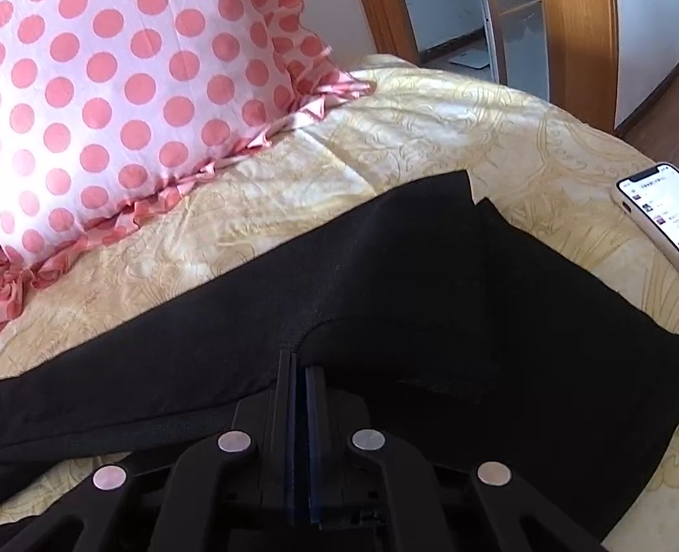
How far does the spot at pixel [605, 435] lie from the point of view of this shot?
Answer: 13.3 centimetres
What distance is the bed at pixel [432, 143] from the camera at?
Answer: 29.7 centimetres
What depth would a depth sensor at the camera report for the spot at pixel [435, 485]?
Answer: 6.6 centimetres
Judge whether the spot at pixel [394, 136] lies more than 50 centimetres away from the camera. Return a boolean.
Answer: False
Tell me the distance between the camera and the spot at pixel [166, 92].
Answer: 30.3 centimetres
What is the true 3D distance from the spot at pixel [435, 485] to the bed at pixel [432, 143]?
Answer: 27.7 centimetres
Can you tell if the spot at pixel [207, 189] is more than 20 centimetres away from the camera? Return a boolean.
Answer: True
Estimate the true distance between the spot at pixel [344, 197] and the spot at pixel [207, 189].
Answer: 14.2 centimetres
